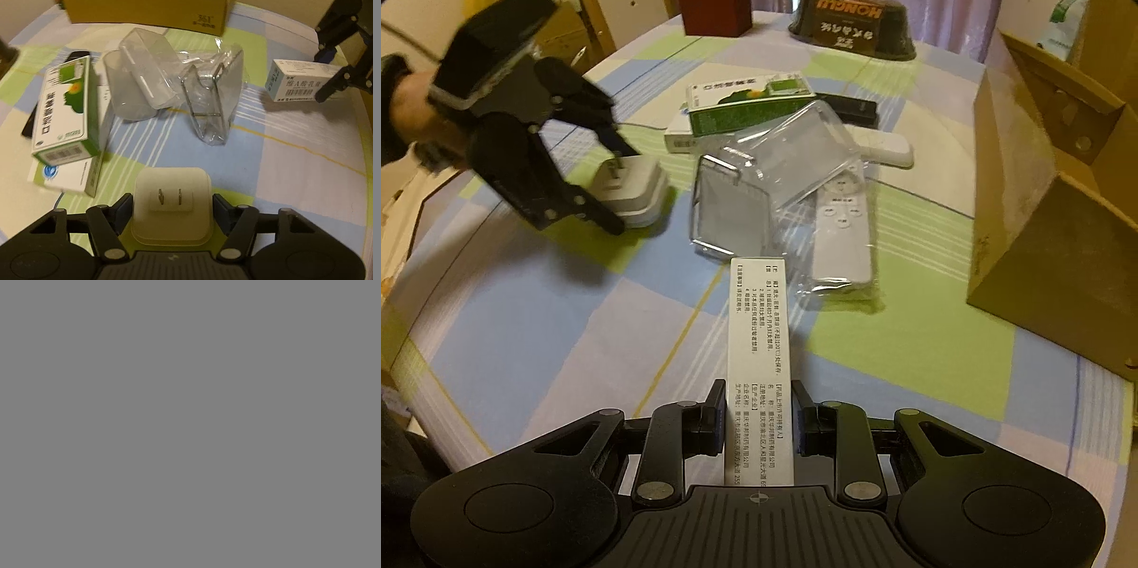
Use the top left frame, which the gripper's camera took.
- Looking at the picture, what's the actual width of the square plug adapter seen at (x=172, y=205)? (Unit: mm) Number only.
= 56
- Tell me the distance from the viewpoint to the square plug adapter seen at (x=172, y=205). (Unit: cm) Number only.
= 13.2
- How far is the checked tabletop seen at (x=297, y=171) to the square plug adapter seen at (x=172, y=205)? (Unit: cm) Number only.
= 13.8
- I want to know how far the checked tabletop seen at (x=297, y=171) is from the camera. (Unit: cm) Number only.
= 17.6
